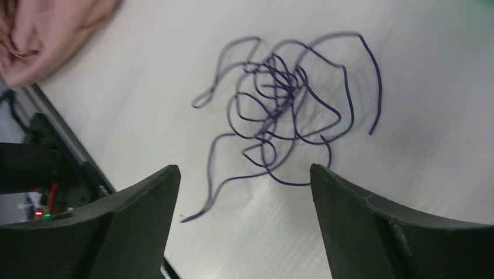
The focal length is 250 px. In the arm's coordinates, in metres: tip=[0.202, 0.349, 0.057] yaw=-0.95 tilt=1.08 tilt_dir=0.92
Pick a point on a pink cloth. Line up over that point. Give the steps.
Pink cloth: at (46, 26)
Going straight down, the gripper lands at: (276, 169)
Error right in the picture: about -0.321 m
Error up in the picture: about 0.195 m
Picture right, in the arm's axes = (cos(yaw), sin(yaw)) = (cos(-0.95), sin(-0.95)) = (0.582, -0.813)
Picture up, in the arm's axes = (-sin(yaw), cos(yaw)) = (0.813, 0.582)
Move = error right * picture right + error up * picture up = -0.321 * (0.582, -0.813) + 0.195 * (0.813, 0.582) = (-0.028, 0.374) m
Target = tip + move = (0.202, 0.349) + (-0.028, 0.374) = (0.174, 0.723) m
Length of the move = sqrt((-0.028)^2 + 0.374^2) = 0.375 m
Lined up before moving (within 0.02 m)? 0.375 >= 0.02, so no
